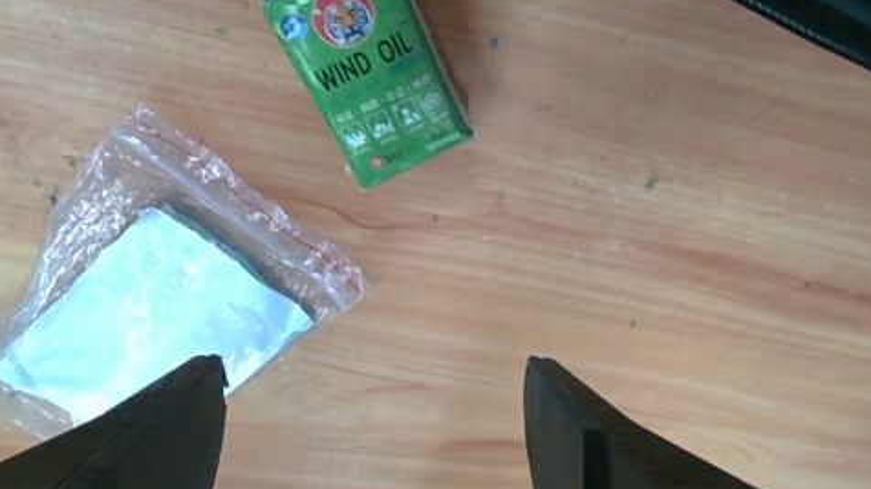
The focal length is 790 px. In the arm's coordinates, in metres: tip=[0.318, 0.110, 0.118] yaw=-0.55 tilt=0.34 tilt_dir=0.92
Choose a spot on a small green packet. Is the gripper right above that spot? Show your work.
Small green packet: at (343, 11)
Going straight down, the gripper lands at: (371, 194)
Offset right in the image ≈ -0.006 m
Offset up in the image ≈ 0.050 m
Image right, in the arm's axes = (cos(yaw), sin(yaw)) = (cos(-0.55), sin(-0.55)) = (0.853, -0.523)
Image up, in the arm's axes = (-sin(yaw), cos(yaw)) = (0.523, 0.853)
Move = offset right * image right + offset up * image up = -0.006 * (0.853, -0.523) + 0.050 * (0.523, 0.853) = (0.021, 0.046) m
Target = tip + move = (0.318, 0.110) + (0.021, 0.046) = (0.339, 0.156) m
Length of the move = sqrt(0.021^2 + 0.046^2) = 0.051 m
Lined up (within 0.02 m)? 0.051 >= 0.02, so no
